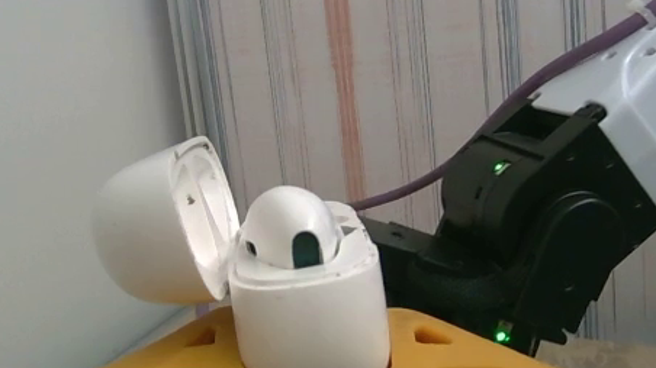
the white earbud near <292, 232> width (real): 1.4 centimetres
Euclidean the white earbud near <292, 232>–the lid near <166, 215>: 1.9 centimetres
